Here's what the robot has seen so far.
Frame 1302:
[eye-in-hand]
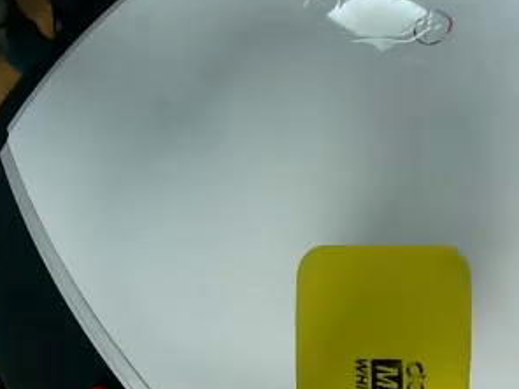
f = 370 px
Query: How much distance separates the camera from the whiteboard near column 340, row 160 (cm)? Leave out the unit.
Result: 24.0
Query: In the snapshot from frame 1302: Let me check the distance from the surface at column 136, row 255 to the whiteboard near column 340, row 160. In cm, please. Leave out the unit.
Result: 16.0
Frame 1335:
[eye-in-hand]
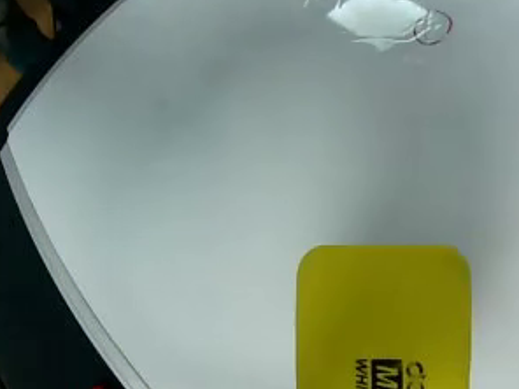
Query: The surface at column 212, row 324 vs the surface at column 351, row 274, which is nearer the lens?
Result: surface at column 351, row 274
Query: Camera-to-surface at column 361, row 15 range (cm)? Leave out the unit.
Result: 27.7
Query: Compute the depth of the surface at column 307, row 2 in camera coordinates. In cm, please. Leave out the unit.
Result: 29.6
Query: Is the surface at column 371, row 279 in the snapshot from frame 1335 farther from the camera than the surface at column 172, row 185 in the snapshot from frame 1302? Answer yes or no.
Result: no
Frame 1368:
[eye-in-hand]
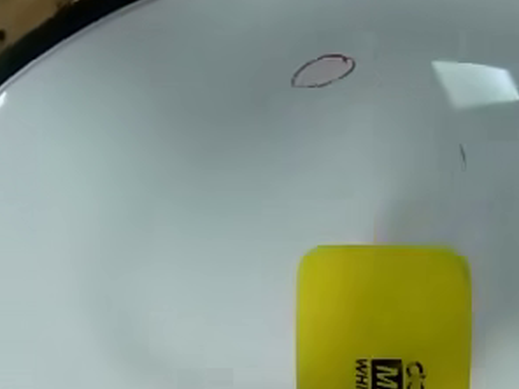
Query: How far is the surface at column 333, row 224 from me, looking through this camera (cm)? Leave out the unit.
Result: 21.1
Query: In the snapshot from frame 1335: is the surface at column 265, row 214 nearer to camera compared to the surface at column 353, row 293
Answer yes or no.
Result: no
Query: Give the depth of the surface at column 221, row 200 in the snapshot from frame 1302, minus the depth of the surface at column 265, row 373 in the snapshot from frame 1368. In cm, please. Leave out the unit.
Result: 6.4
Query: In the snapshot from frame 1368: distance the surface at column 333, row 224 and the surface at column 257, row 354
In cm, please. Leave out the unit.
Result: 8.7
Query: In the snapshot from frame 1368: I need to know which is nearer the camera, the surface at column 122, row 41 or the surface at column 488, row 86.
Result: surface at column 488, row 86
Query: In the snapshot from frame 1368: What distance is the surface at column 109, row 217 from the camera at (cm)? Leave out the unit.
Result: 24.3
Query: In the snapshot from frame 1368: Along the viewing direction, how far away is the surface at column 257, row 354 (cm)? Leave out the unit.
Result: 19.6
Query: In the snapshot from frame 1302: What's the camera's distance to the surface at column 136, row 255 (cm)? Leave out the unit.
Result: 26.4
